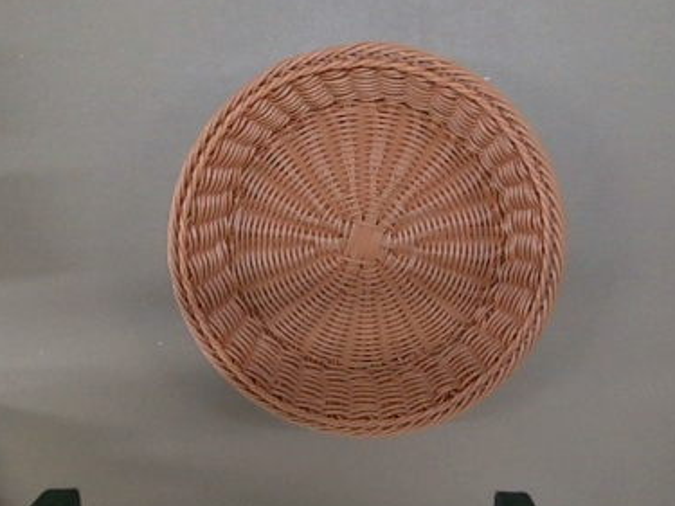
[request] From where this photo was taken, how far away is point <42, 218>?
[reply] Estimated at 578 mm.
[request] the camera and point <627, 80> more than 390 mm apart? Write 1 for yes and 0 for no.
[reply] 1
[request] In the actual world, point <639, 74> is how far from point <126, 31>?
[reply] Roughly 401 mm.
